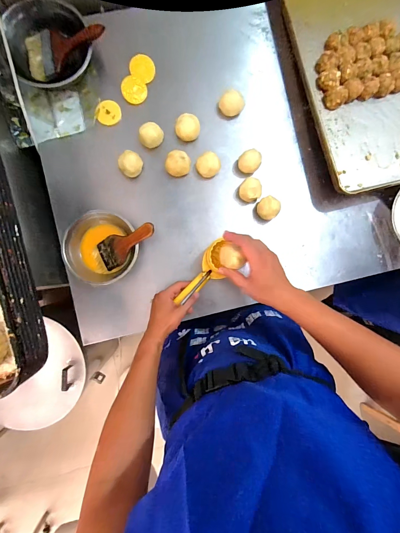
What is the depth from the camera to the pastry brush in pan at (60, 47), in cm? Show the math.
Edge pixels: (24, 42), (104, 30)
Actual size across the view ≈ 18.3 cm
Apparent size = sqrt((104 - 24)^2 + (42 - 30)^2) = 81 px
Focal length ≈ 260 px
Depth = focal length * actual size / apparent size = 260 * 18.3 / 81 = 58.7 cm
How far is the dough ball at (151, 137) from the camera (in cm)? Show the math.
Edge pixels: (151, 121), (151, 149)
Actual size across the view ≈ 6.7 cm
Apparent size = 149 - 121 = 28 px
Depth = focal length * actual size / apparent size = 260 * 6.7 / 28 = 62.2 cm
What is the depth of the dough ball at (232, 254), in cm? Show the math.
Edge pixels: (232, 243), (232, 269)
Actual size across the view ≈ 4.8 cm
Apparent size = 269 - 243 = 26 px
Depth = focal length * actual size / apparent size = 260 * 4.8 / 26 = 48.0 cm
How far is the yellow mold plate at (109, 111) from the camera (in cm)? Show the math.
Edge pixels: (94, 113), (121, 113)
Actual size across the view ≈ 6.6 cm
Apparent size = 121 - 94 = 27 px
Depth = focal length * actual size / apparent size = 260 * 6.6 / 27 = 63.6 cm
